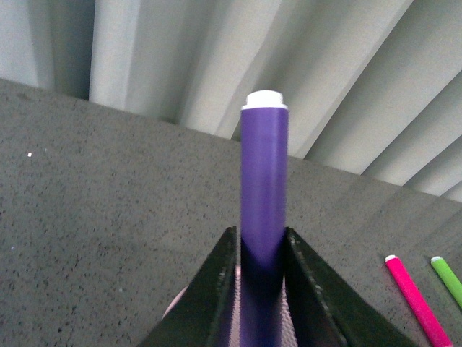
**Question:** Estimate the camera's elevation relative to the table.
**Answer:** It's 21.3 centimeters up.

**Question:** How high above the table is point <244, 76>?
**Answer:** Its height is 9.9 centimeters.

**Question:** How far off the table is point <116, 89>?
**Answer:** It's 2.7 centimeters up.

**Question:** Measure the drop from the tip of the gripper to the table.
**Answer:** The drop is 14.3 centimeters.

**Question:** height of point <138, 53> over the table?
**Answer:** It's 8.2 centimeters up.

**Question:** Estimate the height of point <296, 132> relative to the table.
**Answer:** Its height is 4.4 centimeters.

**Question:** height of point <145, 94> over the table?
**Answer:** It's 2.6 centimeters up.

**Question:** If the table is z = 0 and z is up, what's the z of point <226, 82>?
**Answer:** It's 8.2 centimeters up.

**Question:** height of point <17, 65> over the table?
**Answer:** It's 1.8 centimeters up.

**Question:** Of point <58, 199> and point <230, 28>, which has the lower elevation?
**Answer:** Point <58, 199> is lower.

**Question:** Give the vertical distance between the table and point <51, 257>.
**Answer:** It's 0.0 centimeters up.

